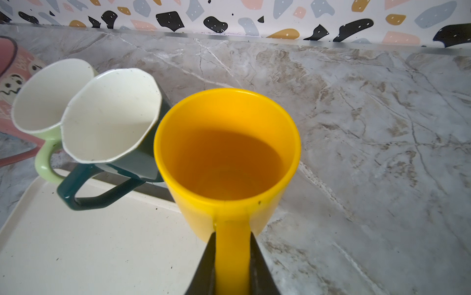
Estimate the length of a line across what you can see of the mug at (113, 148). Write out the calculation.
Actual size ~ 12.0 cm
Edge pixels: (110, 204), (118, 69)
Size in pixels = sqrt((118 - 110)**2 + (204 - 69)**2) = 135 px
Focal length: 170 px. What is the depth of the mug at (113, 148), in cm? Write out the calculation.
Depth = focal length * actual size / size in pixels = 170 * 12.0 / 135 = 15.1 cm
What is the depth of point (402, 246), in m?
0.17
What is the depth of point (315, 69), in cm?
26.6
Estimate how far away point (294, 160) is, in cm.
8.1
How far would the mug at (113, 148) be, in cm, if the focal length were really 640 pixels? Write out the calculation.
Depth = focal length * actual size / size in pixels = 640 * 12.0 / 135 = 56.9 cm
